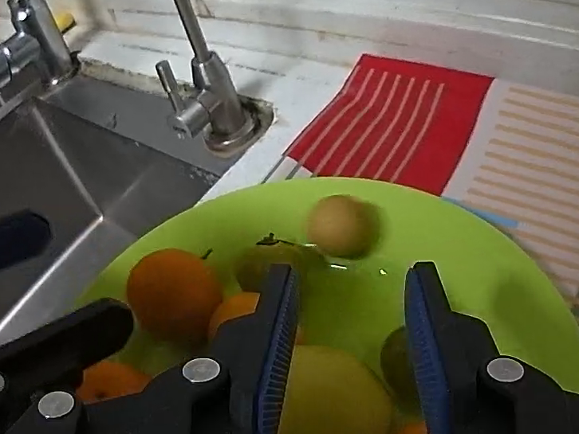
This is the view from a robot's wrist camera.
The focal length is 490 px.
If the small yellow-brown round fruit seen at (341,224) were put where the pale green fruit seen at (336,411) is and the pale green fruit seen at (336,411) where the small yellow-brown round fruit seen at (341,224) is, would the pale green fruit seen at (336,411) be moving away from the camera?
(A) no (B) yes
(B) yes
If a radar at the camera scanned the scene, which of the small yellow-brown round fruit seen at (341,224) or the pale green fruit seen at (336,411) would give the longer echo delay?
(A) the pale green fruit (B) the small yellow-brown round fruit
(B) the small yellow-brown round fruit
